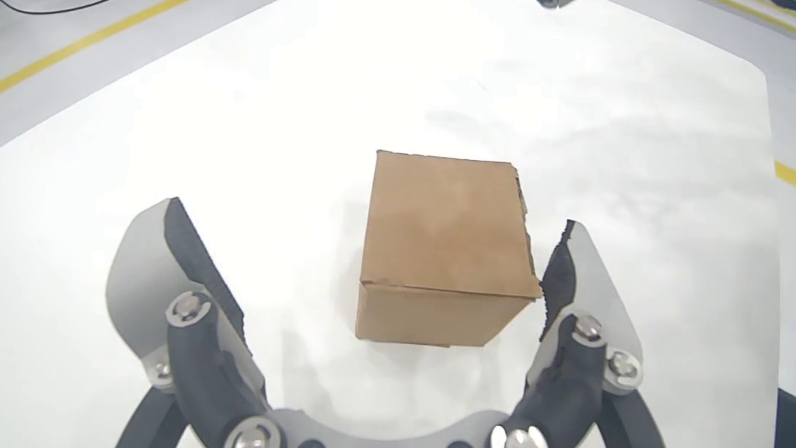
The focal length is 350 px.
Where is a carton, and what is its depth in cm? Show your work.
Location: (448, 250)
Edge pixels: (364, 244), (532, 261)
Apparent size = √((532 − 364)² + (261 − 244)²) = 169 px
Physical size ≈ 7.8 cm
Distance from the camera = focal length × physical size ÷ apparent size = 350 × 7.8 ÷ 169 = 16.2 cm
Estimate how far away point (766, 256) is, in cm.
27.3
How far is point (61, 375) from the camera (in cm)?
18.8
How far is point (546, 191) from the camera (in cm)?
29.6
